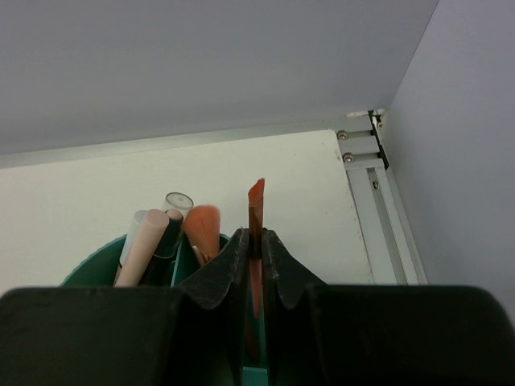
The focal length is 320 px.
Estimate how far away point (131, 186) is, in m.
0.316
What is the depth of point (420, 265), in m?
0.293
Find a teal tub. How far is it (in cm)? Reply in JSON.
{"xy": [88, 275], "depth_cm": 19.0}
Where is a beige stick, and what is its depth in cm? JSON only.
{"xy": [145, 237], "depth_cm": 16.1}
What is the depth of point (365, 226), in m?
0.299
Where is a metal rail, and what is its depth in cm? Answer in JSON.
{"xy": [378, 201], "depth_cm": 31.6}
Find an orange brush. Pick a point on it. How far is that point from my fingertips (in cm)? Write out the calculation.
Where the fingertips would meet: pixel (254, 236), depth: about 14.9 cm
Orange brush: pixel (203, 226), depth: about 17.9 cm
Forward = object depth - fingertip depth = 17.9 - 14.9 = 3.0 cm
Right of the fingertips: about -2.9 cm
Down from the fingertips: about -0.1 cm
Distance = sqrt(forward^2 + right^2 + down^2) = sqrt(3.0^2 + (-2.9)^2 + (-0.1)^2) = 4.2 cm
